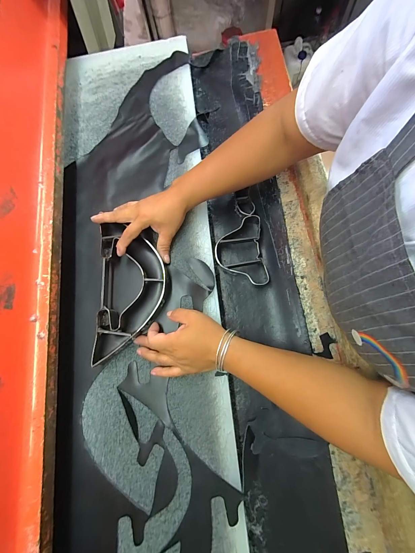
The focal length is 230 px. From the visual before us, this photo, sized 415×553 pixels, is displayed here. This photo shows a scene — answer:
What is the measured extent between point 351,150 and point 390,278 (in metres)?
0.144

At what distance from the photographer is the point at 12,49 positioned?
453 mm

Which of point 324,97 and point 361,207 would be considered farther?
point 324,97

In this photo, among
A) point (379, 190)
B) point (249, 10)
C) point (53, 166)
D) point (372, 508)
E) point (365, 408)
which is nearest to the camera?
point (379, 190)

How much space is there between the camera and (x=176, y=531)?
33.8 cm

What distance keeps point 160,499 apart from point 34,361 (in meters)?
0.280

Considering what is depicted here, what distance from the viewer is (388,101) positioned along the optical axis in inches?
7.70

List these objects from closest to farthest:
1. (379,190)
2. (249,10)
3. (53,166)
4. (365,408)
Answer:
(379,190) → (365,408) → (53,166) → (249,10)

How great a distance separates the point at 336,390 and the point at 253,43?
72.8cm

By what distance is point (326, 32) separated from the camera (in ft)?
4.778

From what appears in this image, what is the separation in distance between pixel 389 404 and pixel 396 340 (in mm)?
83

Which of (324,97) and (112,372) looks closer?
(324,97)

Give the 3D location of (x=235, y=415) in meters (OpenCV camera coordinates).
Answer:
(0.047, 0.237, 0.395)

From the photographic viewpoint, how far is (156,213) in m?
0.386

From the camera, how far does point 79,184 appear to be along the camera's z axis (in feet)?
1.544

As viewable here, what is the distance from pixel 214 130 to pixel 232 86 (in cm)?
10.6

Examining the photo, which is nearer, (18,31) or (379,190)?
(379,190)

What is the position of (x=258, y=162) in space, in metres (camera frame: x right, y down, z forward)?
(0.084, -0.186, 0.377)

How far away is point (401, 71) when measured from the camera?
0.582ft

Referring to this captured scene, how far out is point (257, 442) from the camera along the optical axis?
378mm

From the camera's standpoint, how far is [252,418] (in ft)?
1.275

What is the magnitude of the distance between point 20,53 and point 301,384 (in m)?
0.780

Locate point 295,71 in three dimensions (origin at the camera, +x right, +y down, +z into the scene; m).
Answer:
(0.575, -1.345, 1.519)
